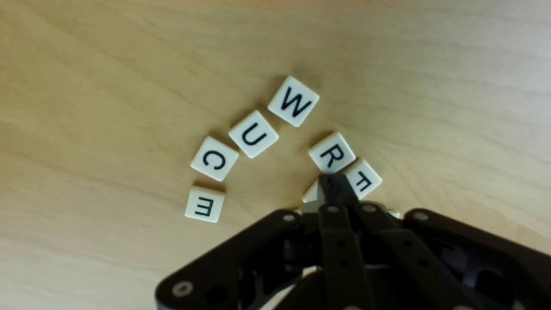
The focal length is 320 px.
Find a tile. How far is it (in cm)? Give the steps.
Location: (295, 99)
Edge pixels: (282, 118), (304, 85)
Span in the image = sqrt((304 - 282)**2 + (118 - 85)**2) = 40 px
Physical span ~ 1.9 cm
Depth = focal length * physical span / span in the image = 320 * 1.9 / 40 = 15.2 cm
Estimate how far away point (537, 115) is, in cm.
16.8
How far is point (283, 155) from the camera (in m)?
0.166
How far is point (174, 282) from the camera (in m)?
0.088
